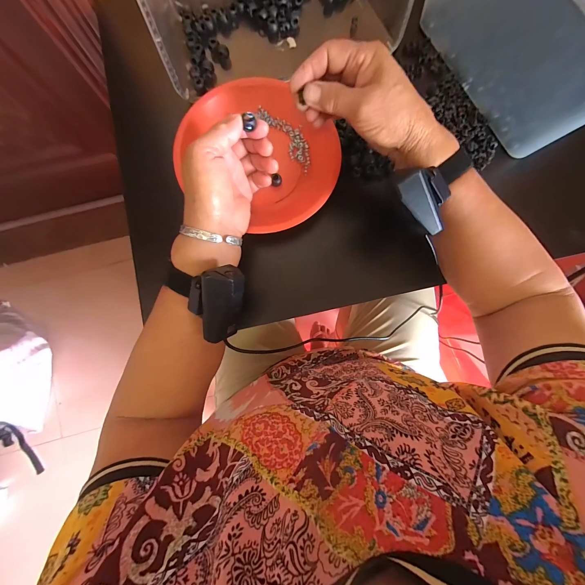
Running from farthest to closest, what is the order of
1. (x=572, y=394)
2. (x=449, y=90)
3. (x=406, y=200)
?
(x=449, y=90)
(x=406, y=200)
(x=572, y=394)

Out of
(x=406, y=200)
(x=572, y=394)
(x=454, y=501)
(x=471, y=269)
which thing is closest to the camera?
(x=454, y=501)

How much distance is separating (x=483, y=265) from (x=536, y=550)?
22.0 cm

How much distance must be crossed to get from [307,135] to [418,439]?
1.157 feet

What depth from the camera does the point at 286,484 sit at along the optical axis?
0.632 ft

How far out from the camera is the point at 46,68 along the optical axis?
1.949 feet

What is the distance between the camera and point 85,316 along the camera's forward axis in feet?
3.731

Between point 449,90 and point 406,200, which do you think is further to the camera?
point 449,90

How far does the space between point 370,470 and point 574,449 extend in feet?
0.402

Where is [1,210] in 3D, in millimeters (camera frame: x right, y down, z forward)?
(-1151, -325, 1057)

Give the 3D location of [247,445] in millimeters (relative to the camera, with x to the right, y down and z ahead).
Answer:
(-37, 127, 222)

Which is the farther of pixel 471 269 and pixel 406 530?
pixel 471 269

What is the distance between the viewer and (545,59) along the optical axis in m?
0.333

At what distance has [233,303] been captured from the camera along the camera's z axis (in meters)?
0.230

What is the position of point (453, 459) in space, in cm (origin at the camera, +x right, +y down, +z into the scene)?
(11.3, 11.7, 18.8)

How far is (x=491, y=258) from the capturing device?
0.264 metres

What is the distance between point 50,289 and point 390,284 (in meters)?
1.288

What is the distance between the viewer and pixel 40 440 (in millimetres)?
1029

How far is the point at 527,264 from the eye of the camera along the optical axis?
0.260m

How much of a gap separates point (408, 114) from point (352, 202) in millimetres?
149

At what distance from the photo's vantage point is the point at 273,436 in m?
0.229

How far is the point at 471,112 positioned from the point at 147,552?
1.791 feet
